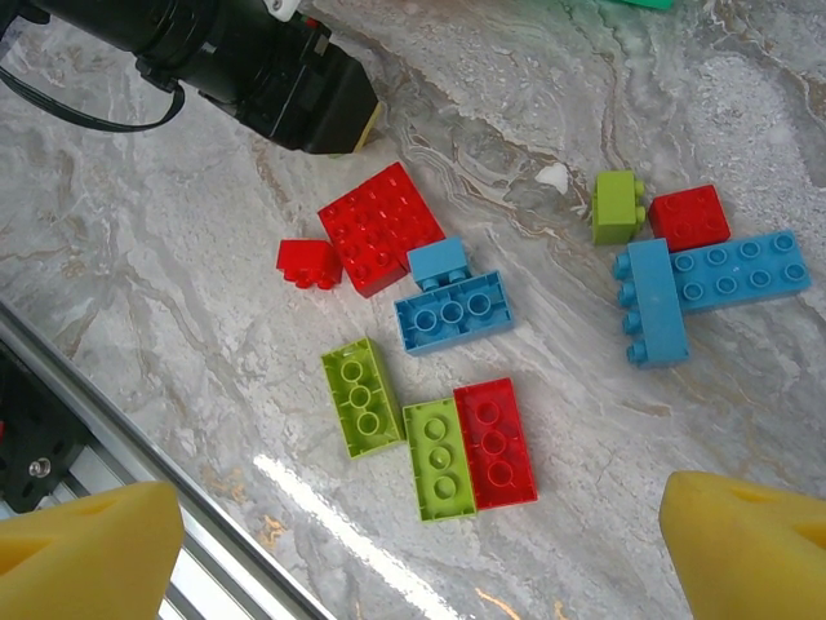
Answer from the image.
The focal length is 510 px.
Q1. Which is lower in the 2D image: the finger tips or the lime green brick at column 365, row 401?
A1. The finger tips.

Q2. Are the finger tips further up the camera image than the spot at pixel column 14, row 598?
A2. Yes.

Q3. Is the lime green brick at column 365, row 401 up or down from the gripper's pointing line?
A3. Down.

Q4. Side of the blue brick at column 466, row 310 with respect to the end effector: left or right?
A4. Right.

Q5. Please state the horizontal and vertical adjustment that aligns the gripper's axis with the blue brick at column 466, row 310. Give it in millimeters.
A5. Right by 30 millimeters, down by 53 millimeters.

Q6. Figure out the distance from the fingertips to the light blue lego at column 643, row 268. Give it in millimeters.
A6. 211 millimeters.

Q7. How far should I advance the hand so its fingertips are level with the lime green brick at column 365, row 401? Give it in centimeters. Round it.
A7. 18 centimeters.

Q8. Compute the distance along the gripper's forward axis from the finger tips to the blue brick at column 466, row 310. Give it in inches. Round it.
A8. 8 inches.

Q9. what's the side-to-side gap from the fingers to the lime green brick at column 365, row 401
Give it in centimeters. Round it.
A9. Left by 3 centimeters.

